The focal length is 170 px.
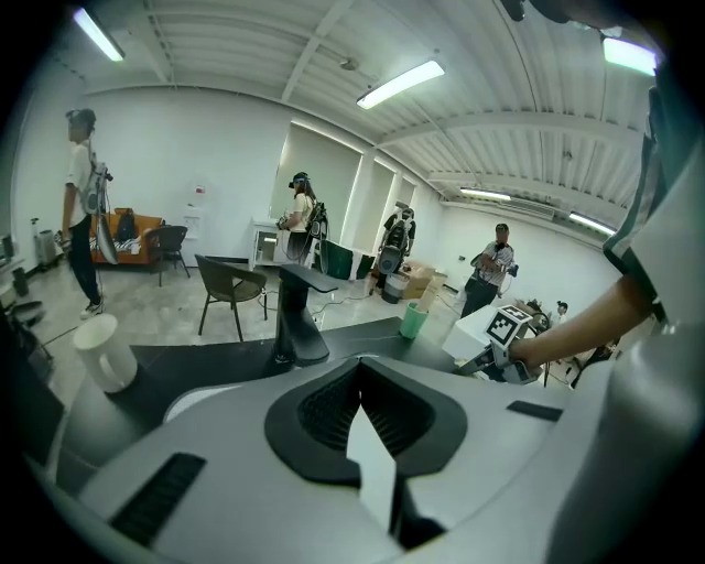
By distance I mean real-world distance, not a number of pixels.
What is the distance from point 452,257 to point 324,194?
3.910 meters

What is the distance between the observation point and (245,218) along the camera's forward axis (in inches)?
90.29

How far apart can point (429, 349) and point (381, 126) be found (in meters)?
3.494

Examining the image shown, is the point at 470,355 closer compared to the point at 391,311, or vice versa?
the point at 470,355

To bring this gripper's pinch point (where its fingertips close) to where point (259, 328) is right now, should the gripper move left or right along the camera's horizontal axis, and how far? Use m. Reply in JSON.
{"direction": "left", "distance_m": 0.865}

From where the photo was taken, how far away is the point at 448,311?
9.806ft

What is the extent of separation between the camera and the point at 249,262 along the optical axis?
2.311m

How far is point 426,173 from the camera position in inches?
142.81

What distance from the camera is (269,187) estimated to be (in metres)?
2.324

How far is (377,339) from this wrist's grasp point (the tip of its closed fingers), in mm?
346

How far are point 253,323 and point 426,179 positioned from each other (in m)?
4.689

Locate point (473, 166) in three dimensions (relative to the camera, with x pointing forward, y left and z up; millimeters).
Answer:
(2562, -2393, 2277)

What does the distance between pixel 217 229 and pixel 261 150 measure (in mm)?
1418

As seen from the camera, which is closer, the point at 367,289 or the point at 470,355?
the point at 470,355

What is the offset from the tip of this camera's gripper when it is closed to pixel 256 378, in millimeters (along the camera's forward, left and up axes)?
(127, 179, -119)

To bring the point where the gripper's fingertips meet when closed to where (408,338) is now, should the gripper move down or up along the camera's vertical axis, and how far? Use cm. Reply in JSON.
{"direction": "down", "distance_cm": 12.7}

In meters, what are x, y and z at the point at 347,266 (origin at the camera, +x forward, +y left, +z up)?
(2.973, 0.133, 0.234)

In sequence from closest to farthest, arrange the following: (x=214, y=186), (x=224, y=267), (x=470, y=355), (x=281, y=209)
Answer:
(x=224, y=267) → (x=470, y=355) → (x=214, y=186) → (x=281, y=209)

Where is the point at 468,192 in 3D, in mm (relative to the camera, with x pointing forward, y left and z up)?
(3094, -2586, 1978)

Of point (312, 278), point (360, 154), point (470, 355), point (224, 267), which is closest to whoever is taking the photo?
point (312, 278)

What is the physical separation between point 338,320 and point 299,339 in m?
1.678

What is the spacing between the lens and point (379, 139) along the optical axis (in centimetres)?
269.8

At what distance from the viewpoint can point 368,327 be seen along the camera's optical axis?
0.476 metres

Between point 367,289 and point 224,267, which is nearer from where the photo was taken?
point 224,267

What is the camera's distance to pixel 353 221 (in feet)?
11.384

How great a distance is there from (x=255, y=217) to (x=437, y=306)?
368.1 centimetres

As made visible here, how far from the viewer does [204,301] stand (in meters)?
1.376
